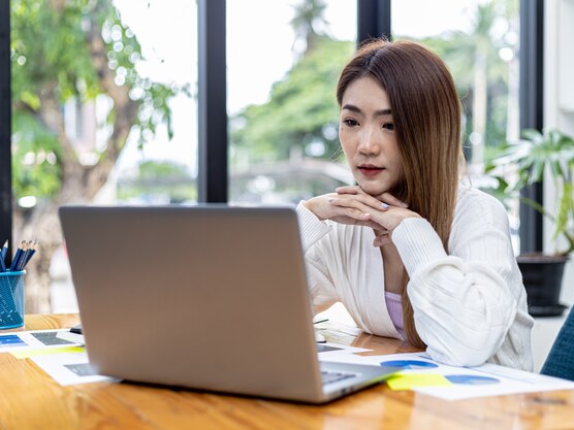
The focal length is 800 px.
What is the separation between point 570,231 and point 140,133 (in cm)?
168

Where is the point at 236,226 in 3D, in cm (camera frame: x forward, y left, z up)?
(90, 6, -1)

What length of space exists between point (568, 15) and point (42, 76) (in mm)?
2741

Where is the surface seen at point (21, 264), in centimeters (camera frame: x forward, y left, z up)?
(156, 51, -10)

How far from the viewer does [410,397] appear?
3.17 feet

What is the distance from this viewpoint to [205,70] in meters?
2.64

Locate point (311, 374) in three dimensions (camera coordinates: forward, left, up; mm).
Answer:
(908, -27, -181)

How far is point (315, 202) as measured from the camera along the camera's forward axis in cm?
160

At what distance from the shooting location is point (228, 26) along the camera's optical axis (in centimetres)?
267

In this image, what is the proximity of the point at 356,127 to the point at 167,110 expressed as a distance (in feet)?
5.42

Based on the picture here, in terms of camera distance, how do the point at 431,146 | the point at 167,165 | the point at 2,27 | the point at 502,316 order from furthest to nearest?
the point at 167,165
the point at 2,27
the point at 431,146
the point at 502,316

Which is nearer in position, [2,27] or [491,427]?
[491,427]

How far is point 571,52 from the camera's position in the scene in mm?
3045

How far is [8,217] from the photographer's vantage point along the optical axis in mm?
2399

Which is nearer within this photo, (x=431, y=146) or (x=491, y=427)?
(x=491, y=427)

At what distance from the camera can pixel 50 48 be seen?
4.07m

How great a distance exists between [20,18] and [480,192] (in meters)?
2.82

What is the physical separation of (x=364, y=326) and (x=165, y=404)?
2.16ft

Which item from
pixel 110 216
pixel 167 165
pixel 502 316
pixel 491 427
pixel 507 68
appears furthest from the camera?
pixel 167 165

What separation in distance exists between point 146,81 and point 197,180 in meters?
0.78

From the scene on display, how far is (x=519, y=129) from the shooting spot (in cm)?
324

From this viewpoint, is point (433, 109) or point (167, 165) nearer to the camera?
point (433, 109)

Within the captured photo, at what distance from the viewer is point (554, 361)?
57.3 inches
